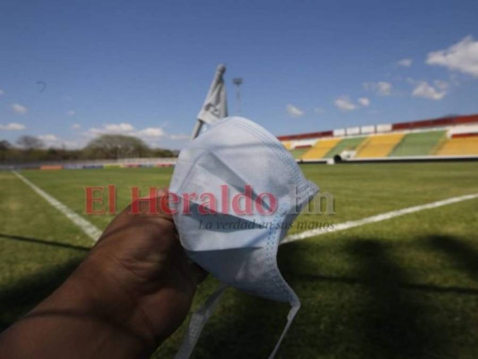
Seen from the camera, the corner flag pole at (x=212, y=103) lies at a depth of 269.5 cm.
